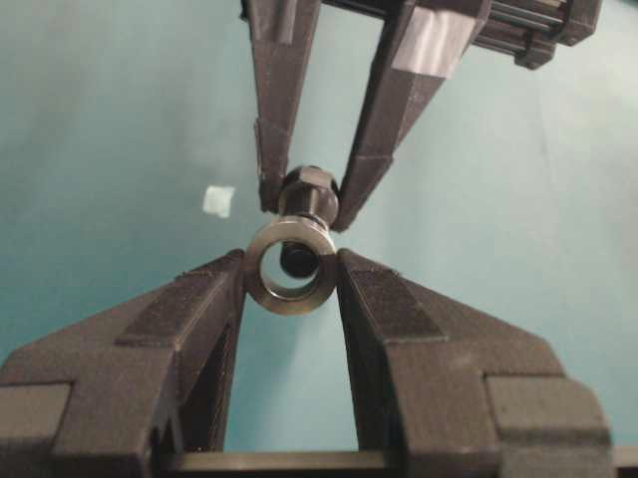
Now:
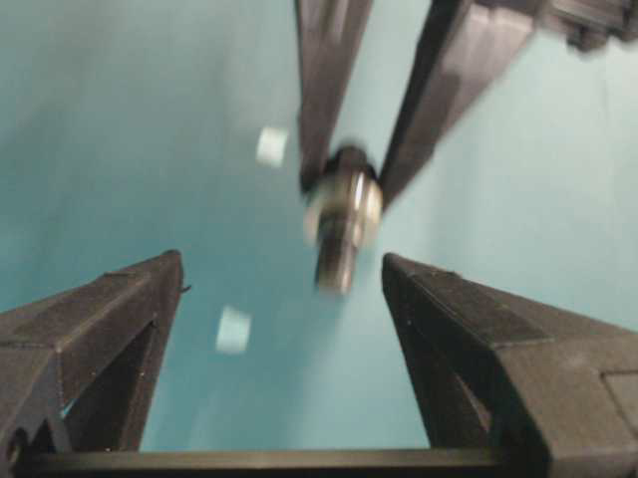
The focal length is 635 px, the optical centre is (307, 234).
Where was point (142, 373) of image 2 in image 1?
on the gripper
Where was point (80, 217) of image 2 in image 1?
[20, 262]
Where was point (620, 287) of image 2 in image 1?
[592, 317]
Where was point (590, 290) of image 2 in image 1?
[562, 321]
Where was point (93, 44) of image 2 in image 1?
[37, 88]
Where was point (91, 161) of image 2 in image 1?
[33, 204]
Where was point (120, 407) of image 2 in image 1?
on the gripper
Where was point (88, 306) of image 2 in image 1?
on the gripper
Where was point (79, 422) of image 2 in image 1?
on the gripper
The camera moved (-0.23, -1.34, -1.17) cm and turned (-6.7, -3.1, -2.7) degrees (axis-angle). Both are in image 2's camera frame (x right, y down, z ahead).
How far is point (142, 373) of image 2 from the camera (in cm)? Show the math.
Same point in image 1: it moves with the camera, so can't triangulate
Estimated depth ≈ 12.8 cm
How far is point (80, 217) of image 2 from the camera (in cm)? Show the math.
Same point in image 1: (20, 262)
Lens distortion: small
With the camera's turn undone = (20, 262) rotated by (6.7, 3.1, 2.7) degrees = (60, 175)
Disparity in y = 175 − 217 = -42 px
Pixels from centre = 175 − 234 = -59 px
Depth = (focal length × move down − pixels from centre × move ahead) / disparity = (635 × (-1.34) − (-59) × (-1.17)) / (-42) = (-850.9 − 69.03) / (-42) = -919.93 / (-42) = 21.9 cm
